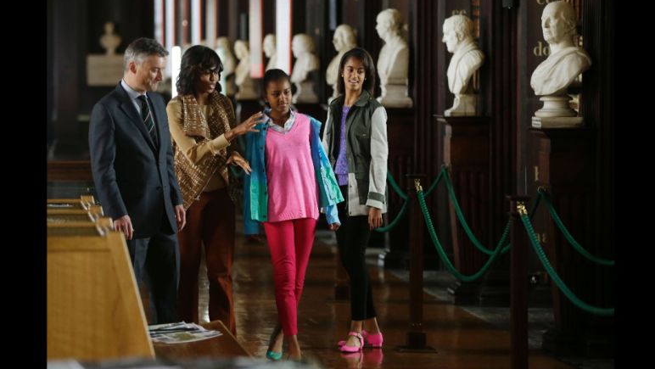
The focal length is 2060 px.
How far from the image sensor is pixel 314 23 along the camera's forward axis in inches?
1097

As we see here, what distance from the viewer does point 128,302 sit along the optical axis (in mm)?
5018

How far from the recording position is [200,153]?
10789mm

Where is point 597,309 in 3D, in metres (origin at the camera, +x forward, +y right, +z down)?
(9.31, 1.22, 0.56)

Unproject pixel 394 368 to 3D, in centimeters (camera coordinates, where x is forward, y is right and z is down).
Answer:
(1125, 36, 101)

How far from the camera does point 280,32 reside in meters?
22.6

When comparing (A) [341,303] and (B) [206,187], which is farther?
(A) [341,303]

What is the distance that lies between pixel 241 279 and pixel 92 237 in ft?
41.0

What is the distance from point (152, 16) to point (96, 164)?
5294 centimetres

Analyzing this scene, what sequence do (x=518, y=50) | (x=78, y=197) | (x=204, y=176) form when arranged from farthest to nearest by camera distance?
1. (x=518, y=50)
2. (x=204, y=176)
3. (x=78, y=197)

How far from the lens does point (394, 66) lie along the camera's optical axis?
61.4 feet

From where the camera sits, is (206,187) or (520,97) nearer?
(206,187)

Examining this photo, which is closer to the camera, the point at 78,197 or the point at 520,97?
the point at 78,197

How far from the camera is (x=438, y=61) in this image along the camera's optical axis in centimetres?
1787

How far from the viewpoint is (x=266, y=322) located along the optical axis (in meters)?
13.8

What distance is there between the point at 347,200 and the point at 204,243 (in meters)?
0.96

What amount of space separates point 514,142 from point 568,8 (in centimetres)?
319

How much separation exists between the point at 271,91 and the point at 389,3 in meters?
10.1

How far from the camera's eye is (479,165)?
1600cm

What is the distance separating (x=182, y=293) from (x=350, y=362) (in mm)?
1018

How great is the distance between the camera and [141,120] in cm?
961

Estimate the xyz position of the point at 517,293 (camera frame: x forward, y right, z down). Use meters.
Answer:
(9.64, 0.89, 0.51)

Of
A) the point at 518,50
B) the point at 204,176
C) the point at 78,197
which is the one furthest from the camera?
the point at 518,50
